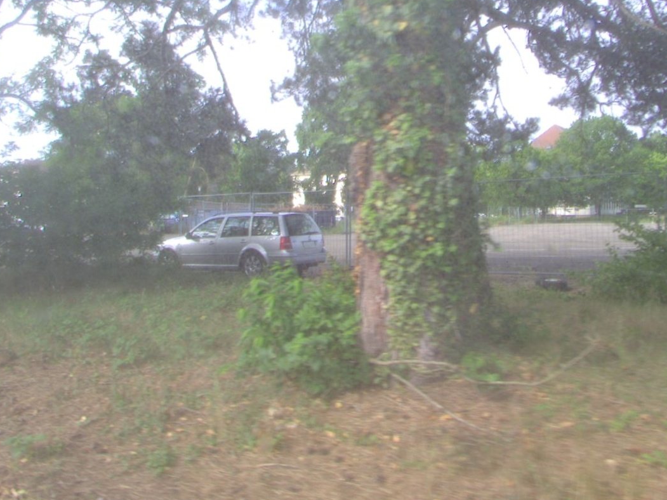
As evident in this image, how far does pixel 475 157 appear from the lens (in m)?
4.21

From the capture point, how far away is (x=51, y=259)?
11.4 meters

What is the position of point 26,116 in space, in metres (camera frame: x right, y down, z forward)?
(-6.76, -2.84, 13.90)

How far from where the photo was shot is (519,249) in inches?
912

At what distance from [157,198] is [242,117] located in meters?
2.16

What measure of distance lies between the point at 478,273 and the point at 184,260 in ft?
34.1

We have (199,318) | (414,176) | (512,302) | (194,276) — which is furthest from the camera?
(194,276)

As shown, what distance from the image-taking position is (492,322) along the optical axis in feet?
16.5

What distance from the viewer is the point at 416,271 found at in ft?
12.9

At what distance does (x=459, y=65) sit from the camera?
12.8ft

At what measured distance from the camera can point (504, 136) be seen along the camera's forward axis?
44.2 ft

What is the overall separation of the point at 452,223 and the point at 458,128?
0.65 m

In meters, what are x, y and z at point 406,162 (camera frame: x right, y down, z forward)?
(0.45, -0.53, 3.83)

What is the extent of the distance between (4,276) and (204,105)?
4892 mm

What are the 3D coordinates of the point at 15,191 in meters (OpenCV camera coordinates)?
(-5.04, -0.90, 10.08)

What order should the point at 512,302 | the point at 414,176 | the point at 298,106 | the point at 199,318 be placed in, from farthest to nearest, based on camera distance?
the point at 298,106, the point at 512,302, the point at 199,318, the point at 414,176

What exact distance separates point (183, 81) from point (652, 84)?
9.00m

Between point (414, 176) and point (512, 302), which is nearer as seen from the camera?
point (414, 176)

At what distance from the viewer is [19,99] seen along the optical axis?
40.5ft

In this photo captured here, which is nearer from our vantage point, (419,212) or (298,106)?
(419,212)

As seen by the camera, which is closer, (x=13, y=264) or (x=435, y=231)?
(x=435, y=231)

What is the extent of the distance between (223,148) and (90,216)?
3058 millimetres

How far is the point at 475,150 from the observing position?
4187 mm
